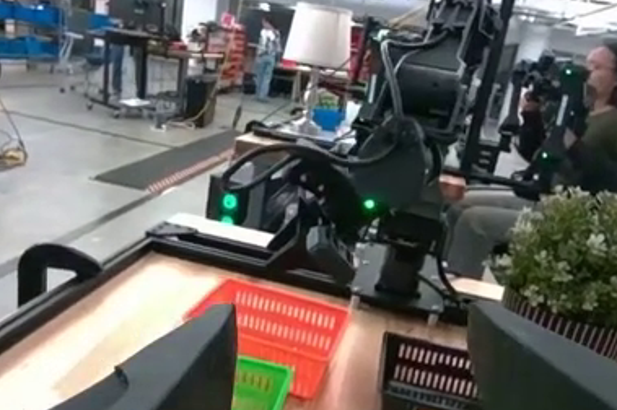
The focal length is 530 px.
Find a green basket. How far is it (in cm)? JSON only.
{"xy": [264, 378], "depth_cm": 46.5}
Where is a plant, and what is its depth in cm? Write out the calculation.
Pixel: (590, 262)
Edge pixels: (572, 320), (600, 194)
Size in the image = √((600 − 572)² + (320 − 194)²) = 129 px
True size ≈ 13.0 cm
Distance = focal length × true size / size in the image = 530 × 13.0 / 129 = 53.4 cm
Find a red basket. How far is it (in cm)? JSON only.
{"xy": [288, 324], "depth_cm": 60.5}
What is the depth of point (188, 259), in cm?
77.4
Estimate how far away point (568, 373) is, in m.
0.07
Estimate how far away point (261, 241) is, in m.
0.86
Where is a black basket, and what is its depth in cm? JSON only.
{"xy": [427, 381], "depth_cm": 55.4}
